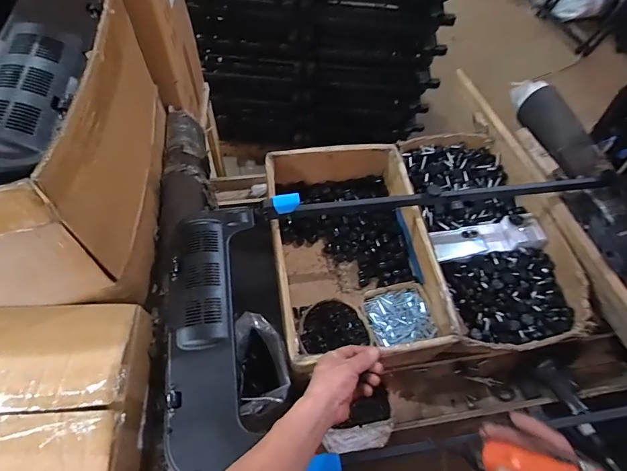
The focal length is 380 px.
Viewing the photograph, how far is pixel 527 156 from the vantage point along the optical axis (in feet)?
3.267

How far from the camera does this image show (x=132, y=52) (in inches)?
30.70

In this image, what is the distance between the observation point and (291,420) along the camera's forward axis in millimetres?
511

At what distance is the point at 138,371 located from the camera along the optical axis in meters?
0.639

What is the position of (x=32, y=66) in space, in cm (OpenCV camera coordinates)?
(-39.0, -23.4, 52.7)

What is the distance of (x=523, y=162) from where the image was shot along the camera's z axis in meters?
1.000

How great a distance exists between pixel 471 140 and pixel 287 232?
0.600 meters

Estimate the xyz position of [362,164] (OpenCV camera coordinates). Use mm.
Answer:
(133, -192, 1030)

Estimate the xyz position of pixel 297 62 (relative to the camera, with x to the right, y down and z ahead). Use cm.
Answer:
(-6.7, -71.9, 157.9)

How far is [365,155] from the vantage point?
101.0 cm

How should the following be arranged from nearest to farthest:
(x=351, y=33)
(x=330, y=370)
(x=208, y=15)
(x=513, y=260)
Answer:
(x=330, y=370) → (x=513, y=260) → (x=351, y=33) → (x=208, y=15)

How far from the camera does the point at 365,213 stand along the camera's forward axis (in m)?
1.035

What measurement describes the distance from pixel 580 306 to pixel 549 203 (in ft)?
0.838

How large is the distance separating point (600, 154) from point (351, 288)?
2.345ft

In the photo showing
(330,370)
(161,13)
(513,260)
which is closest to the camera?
(330,370)

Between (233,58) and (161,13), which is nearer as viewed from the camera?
(161,13)

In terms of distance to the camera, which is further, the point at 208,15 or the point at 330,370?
the point at 208,15

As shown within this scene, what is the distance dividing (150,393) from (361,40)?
54.63 inches

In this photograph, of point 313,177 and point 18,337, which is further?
point 313,177

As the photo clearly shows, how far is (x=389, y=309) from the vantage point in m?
0.880

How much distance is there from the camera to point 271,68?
1.701m

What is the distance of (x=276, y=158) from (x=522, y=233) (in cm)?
64.5

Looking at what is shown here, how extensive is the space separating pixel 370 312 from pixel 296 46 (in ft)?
3.753
